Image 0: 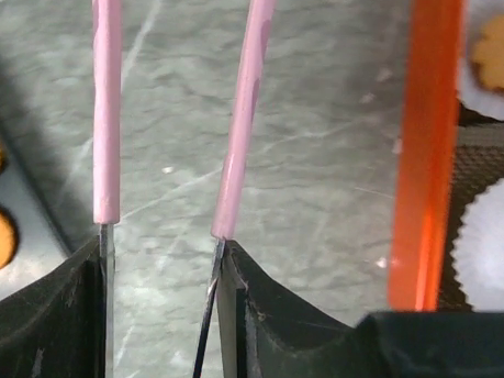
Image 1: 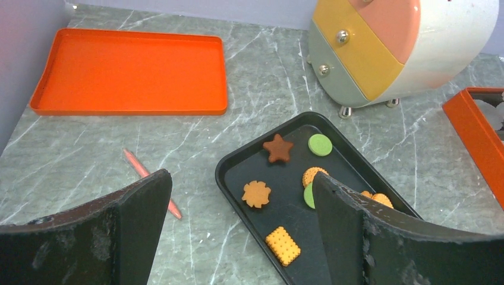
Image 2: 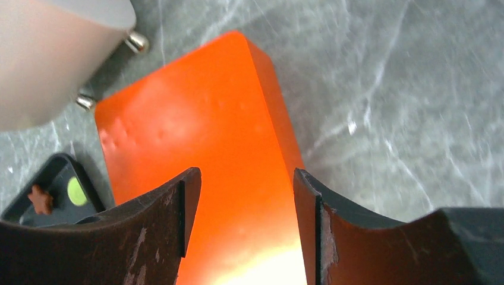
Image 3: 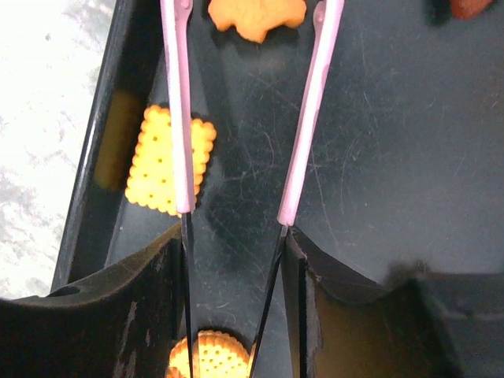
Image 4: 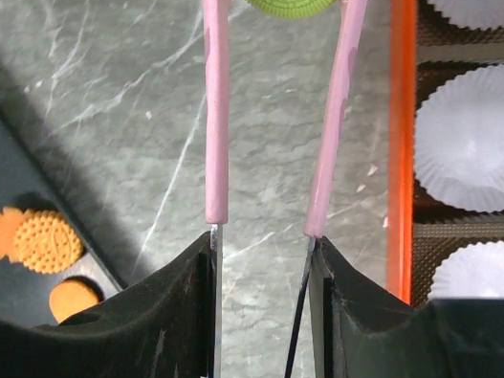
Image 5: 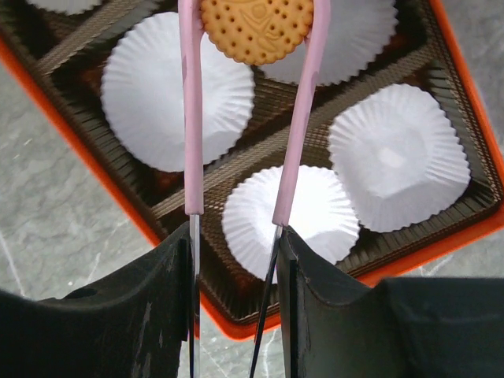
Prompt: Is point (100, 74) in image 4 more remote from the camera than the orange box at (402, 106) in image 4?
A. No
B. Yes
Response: B.

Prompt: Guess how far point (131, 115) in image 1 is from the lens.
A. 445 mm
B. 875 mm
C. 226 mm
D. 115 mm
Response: A.

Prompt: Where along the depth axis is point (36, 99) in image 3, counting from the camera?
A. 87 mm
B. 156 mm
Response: B.

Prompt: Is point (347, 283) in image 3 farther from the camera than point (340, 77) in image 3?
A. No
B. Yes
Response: A.

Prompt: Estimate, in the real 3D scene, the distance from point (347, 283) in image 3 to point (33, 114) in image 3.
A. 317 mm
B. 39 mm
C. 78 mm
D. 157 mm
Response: D.

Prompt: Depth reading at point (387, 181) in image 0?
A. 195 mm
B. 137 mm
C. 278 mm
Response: C.

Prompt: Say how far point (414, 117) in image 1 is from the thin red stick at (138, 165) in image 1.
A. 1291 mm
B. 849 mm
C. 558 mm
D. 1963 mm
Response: C.

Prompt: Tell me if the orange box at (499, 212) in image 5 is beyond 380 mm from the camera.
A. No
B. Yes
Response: A.

